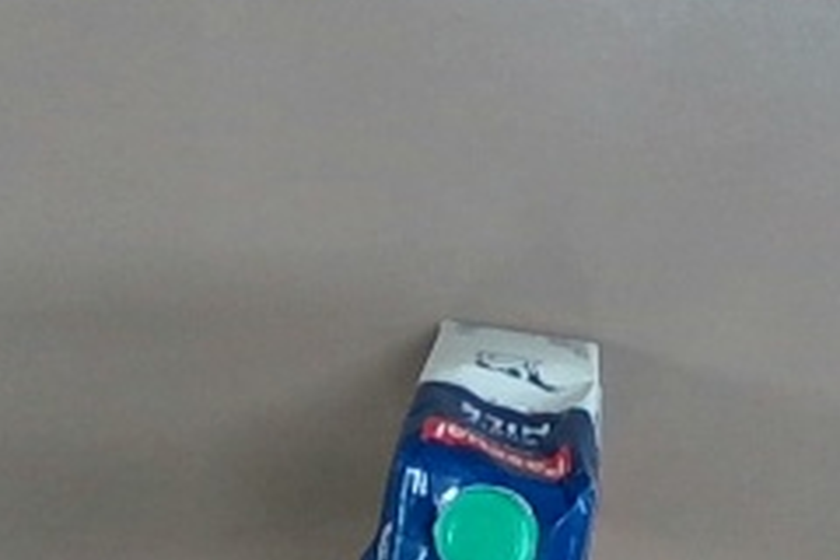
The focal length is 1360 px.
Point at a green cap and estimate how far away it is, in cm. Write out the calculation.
Position in the image: (484, 526)
Edges: (435, 537), (537, 537)
Apparent size = 537 - 435 = 102 px
Real size ≈ 3.3 cm
Distance = focal length × real size / apparent size = 1360 × 3.3 / 102 = 44.0 cm
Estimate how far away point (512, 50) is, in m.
0.625
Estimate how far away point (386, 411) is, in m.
0.652
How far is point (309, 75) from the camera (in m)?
0.629
